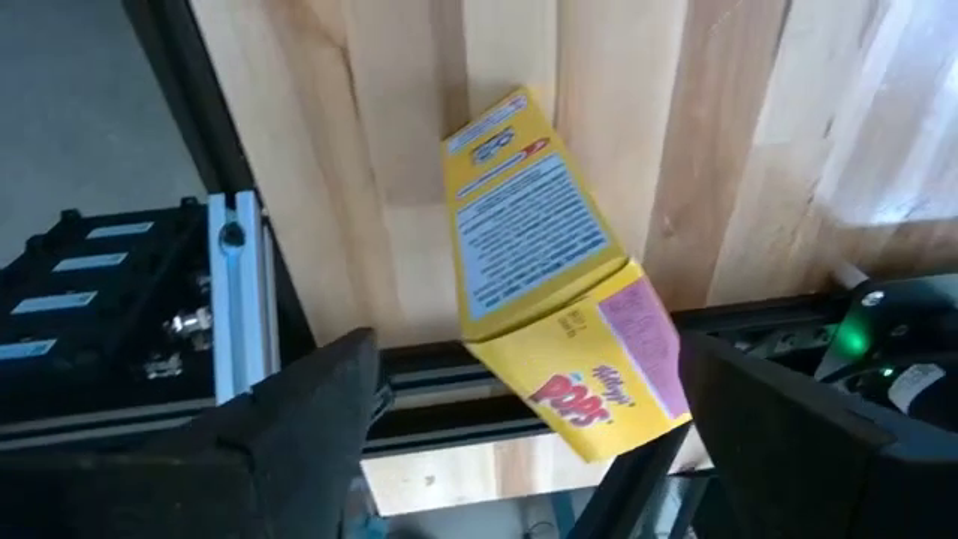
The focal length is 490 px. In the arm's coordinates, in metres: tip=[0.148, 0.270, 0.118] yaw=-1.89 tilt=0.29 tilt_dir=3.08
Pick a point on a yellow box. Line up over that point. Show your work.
Yellow box: at (556, 300)
Where the gripper would land: (532, 346)
Gap right in the image: about 0.005 m
Gap up in the image: about 0.011 m
Image right, in the arm's axes = (cos(yaw), sin(yaw)) = (cos(-1.89), sin(-1.89)) = (-0.314, -0.949)
Image up, in the arm's axes = (-sin(yaw), cos(yaw)) = (0.949, -0.314)
Move = gap right * image right + gap up * image up = 0.005 * (-0.314, -0.949) + 0.011 * (0.949, -0.314) = (0.009, -0.008) m
Target = tip + move = (0.148, 0.270) + (0.009, -0.008) = (0.157, 0.262) m
Length of the move = sqrt(0.009^2 + (-0.008)^2) = 0.012 m
Lined up before the move (within 0.02 m)? 0.012 < 0.02, so yes
